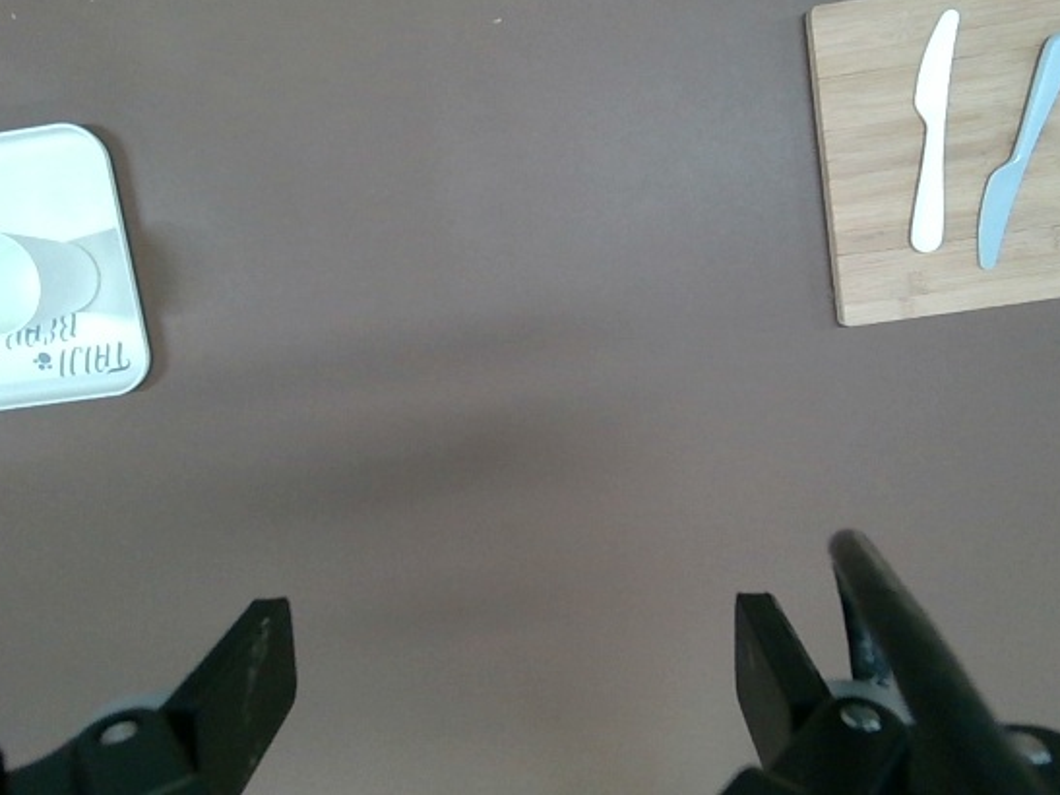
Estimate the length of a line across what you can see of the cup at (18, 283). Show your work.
Actual size ≈ 6.7 cm
Opposite edges: (18, 235), (18, 328)
Apparent size = 328 - 235 = 93 px
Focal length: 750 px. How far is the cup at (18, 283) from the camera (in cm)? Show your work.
Distance from the camera = focal length · actual size / apparent size = 750 · 6.7 / 93 = 54.0 cm
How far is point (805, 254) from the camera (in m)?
0.578
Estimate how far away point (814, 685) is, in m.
0.114
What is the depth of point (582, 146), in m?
0.577
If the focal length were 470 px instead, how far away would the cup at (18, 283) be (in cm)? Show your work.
Distance from the camera = focal length · actual size / apparent size = 470 · 6.7 / 93 = 33.9 cm
